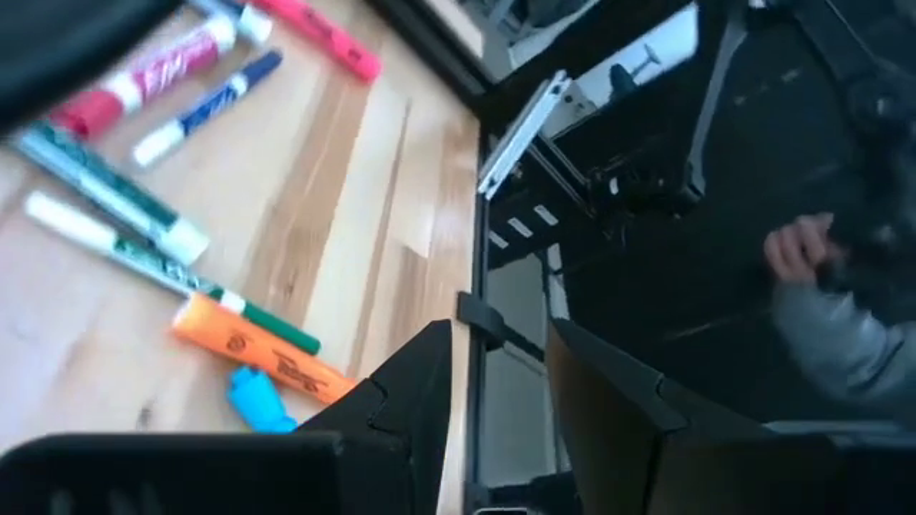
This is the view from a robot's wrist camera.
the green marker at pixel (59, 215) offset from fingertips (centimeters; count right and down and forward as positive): -17.2, -1.0, 8.2
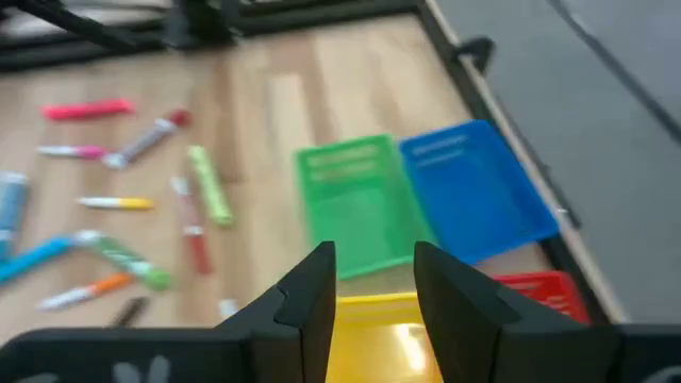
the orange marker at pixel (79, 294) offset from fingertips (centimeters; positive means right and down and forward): -28.6, 16.9, 20.3
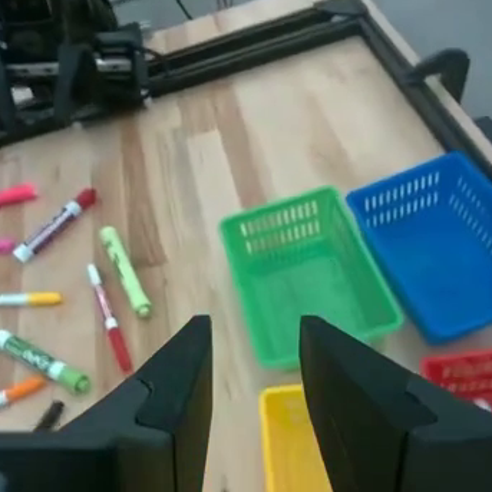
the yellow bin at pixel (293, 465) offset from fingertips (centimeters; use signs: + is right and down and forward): 5.2, 22.3, 18.0
